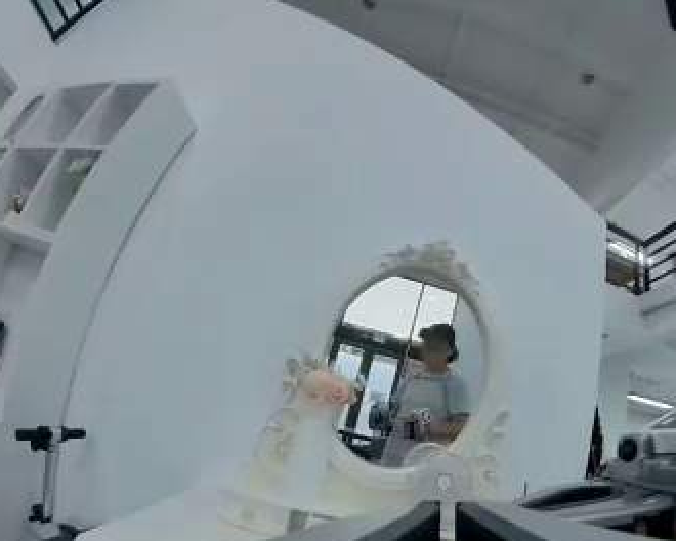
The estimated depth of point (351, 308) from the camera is 90 centimetres.
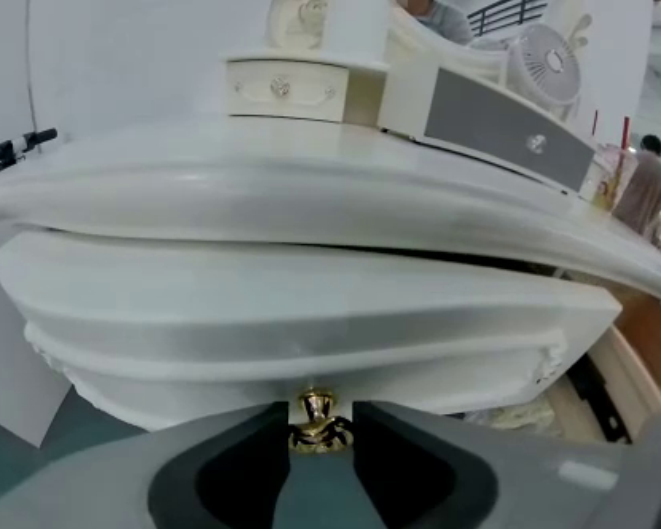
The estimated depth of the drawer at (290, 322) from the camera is 9 centimetres.
